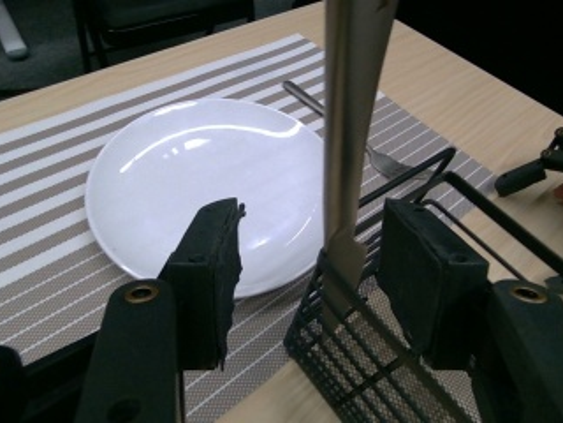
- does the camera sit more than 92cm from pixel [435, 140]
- no
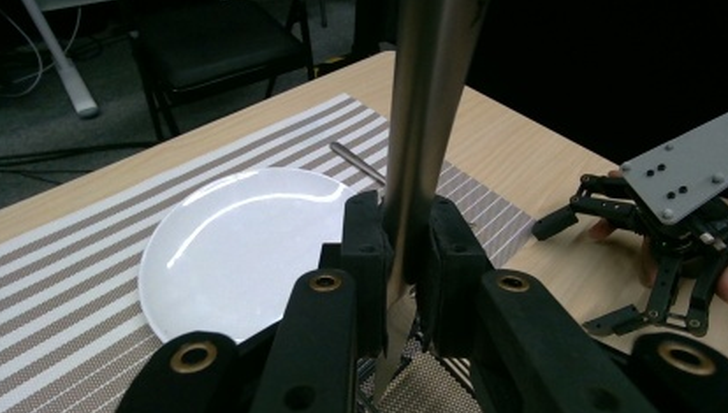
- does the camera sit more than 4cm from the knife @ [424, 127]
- yes
